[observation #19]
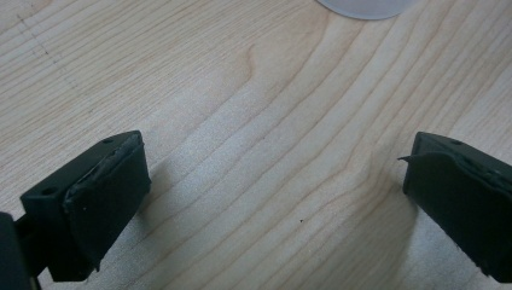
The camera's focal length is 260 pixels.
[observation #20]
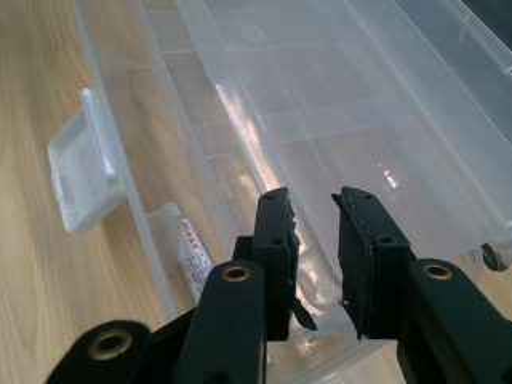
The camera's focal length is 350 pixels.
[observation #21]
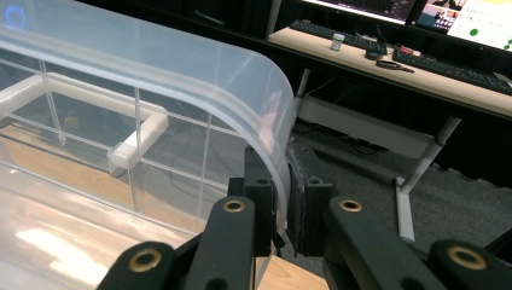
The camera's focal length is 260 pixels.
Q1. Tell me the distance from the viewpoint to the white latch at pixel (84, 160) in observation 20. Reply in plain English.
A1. Its depth is about 21.9 centimeters.

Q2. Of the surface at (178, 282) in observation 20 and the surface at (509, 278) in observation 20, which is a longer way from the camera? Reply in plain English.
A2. That would be the surface at (509, 278) in observation 20.

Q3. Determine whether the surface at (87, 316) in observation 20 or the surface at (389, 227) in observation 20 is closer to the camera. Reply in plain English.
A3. The surface at (389, 227) in observation 20 sits closer.

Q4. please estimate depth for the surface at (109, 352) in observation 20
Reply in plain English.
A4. I'd say 5.6 centimeters.

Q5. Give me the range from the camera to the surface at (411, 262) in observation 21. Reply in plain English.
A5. I'd say 5.2 centimeters.

